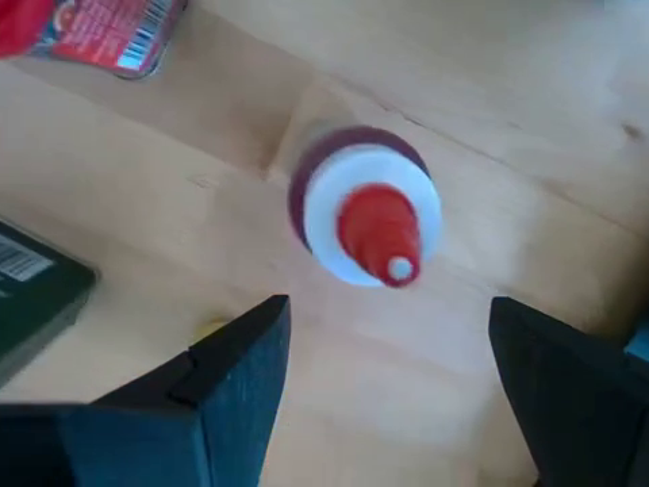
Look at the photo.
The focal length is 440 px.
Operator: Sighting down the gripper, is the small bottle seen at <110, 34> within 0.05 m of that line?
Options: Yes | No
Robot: No
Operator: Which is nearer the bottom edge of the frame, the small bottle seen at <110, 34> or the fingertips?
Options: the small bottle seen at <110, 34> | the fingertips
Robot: the fingertips
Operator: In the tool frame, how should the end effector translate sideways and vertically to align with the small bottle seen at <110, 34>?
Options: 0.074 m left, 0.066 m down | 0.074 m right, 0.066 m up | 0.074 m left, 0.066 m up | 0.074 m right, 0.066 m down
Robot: 0.074 m left, 0.066 m up
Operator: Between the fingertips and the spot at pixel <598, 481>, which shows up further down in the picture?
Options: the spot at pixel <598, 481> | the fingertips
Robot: the spot at pixel <598, 481>
